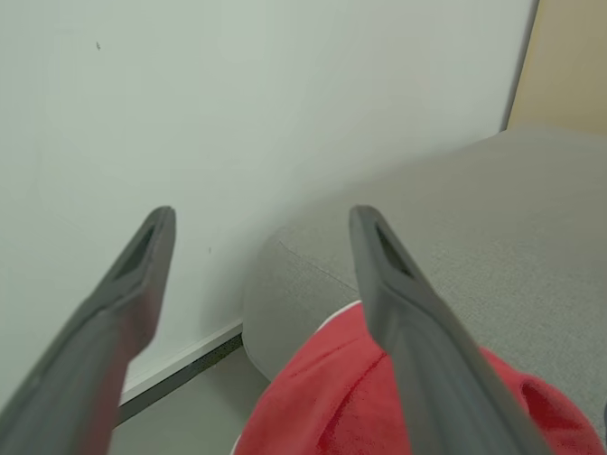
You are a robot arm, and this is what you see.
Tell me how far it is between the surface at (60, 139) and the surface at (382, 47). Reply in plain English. Straight-line distance, the surface at (60, 139) to the surface at (382, 47): 27.1 in.
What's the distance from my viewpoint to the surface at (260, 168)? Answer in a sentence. The surface at (260, 168) lies at roughly 30.6 in from the camera.
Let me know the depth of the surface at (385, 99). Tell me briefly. The camera depth at the surface at (385, 99) is 39.4 in.
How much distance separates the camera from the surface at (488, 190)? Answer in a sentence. The camera's distance to the surface at (488, 190) comes out to 32.4 in.
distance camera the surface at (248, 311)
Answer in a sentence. From the viewpoint of this photo, the surface at (248, 311) is 27.9 in away.
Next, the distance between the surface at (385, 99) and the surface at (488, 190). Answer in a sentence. Measured point to point, the surface at (385, 99) and the surface at (488, 190) are 12.6 in apart.
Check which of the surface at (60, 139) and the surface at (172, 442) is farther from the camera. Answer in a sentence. For the surface at (60, 139) versus the surface at (172, 442), the deeper object is the surface at (172, 442).
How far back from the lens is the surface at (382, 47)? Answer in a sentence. The surface at (382, 47) lies at roughly 36.4 in from the camera.
